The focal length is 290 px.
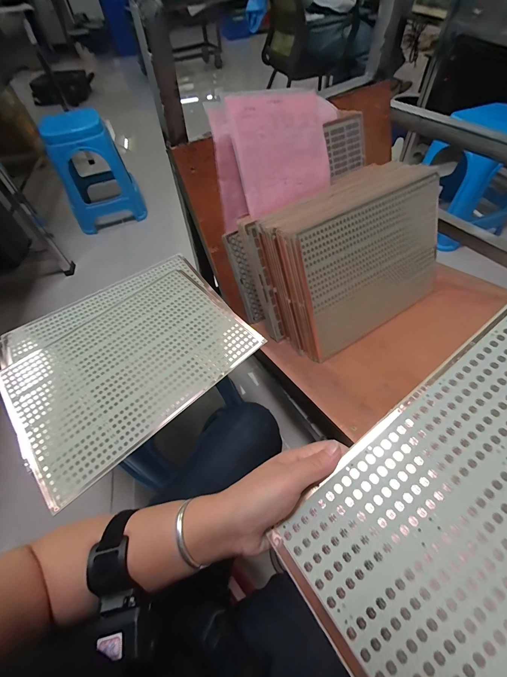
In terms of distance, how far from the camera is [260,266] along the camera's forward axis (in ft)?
2.13

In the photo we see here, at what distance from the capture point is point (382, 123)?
807 mm

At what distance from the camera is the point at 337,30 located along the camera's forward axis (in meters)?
1.69

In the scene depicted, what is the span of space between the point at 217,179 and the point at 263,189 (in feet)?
0.38

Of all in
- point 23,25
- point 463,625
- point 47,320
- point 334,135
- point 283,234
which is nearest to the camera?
point 463,625

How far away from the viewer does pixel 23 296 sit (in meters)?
1.28

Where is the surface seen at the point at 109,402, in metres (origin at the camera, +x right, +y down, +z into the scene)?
(-0.240, 0.107, 0.482)

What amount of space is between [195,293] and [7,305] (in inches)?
44.15

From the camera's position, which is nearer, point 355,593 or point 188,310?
point 355,593

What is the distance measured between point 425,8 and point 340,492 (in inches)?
88.68

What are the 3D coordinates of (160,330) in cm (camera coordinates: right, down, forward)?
(-18.2, -1.6, 56.6)

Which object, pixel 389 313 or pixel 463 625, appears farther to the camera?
pixel 389 313

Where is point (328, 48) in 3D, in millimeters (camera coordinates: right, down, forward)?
(451, -1745, 1746)

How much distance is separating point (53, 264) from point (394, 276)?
4.711ft

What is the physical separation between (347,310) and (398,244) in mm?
193

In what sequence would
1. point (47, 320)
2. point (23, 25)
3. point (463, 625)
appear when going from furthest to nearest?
point (23, 25) → point (47, 320) → point (463, 625)

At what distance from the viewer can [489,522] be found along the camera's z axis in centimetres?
21.3

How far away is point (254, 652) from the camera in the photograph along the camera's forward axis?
33.7 centimetres

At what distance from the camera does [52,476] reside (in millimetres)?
416

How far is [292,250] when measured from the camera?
549 mm

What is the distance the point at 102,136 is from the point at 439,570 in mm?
1937

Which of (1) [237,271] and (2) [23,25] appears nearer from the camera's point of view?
(1) [237,271]

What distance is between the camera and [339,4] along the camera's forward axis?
5.467ft
